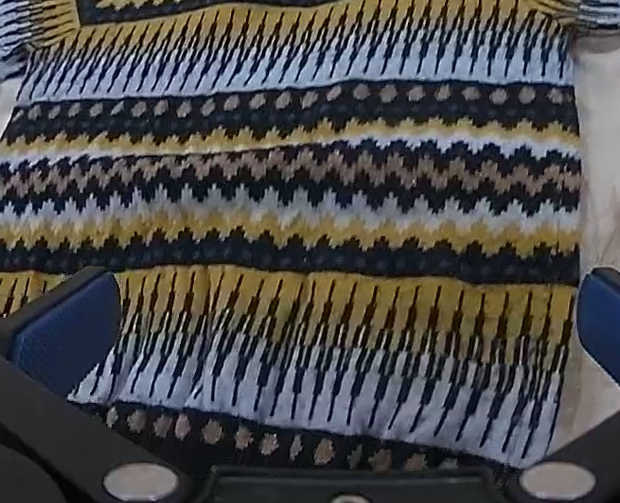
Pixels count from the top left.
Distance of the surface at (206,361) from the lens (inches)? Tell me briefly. Estimated at 14.0 in.
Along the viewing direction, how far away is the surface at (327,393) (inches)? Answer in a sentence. I'd estimate 13.1 in.
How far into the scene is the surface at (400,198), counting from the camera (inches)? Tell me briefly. 14.5 in or so.
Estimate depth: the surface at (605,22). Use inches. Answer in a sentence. I'd estimate 15.7 in.
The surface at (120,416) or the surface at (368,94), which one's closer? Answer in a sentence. The surface at (120,416) is closest.
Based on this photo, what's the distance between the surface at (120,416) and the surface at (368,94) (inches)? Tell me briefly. Estimated: 9.1 in.
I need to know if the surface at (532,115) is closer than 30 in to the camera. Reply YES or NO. YES
